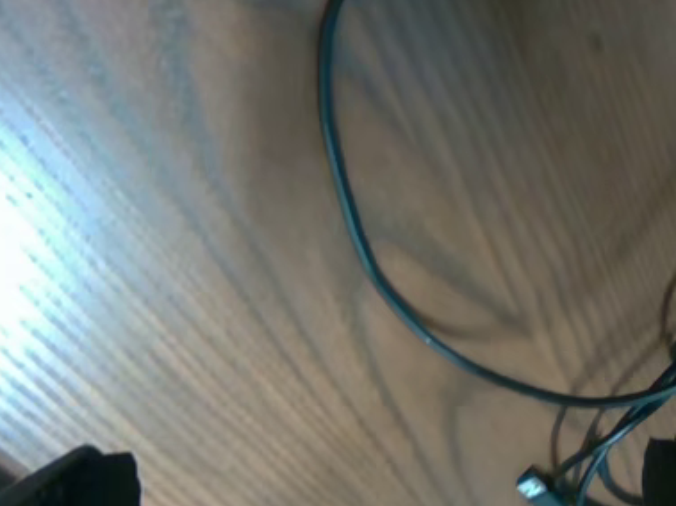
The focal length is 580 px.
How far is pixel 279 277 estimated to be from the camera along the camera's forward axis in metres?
0.229

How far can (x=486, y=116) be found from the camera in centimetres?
23.1

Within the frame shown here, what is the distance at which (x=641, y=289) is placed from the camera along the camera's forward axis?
0.282 metres

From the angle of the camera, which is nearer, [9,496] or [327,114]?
[9,496]

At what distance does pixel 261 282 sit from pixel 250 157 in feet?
0.158

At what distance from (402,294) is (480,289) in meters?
0.038

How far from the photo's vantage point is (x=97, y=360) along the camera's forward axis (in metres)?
0.221

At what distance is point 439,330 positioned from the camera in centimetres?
25.7

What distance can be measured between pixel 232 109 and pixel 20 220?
0.079m

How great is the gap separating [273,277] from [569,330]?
0.493ft

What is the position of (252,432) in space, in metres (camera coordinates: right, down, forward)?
(-0.036, 0.077, 0.248)

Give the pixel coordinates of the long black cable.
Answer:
[341,182]

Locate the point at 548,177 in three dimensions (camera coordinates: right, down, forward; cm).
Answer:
(9.2, -3.3, 24.7)

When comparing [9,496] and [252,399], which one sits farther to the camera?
[252,399]

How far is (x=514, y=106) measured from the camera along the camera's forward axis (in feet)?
0.764

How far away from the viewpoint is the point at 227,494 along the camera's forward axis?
0.254 metres

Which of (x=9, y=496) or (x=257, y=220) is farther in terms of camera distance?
(x=257, y=220)

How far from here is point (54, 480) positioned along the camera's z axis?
3.30 inches
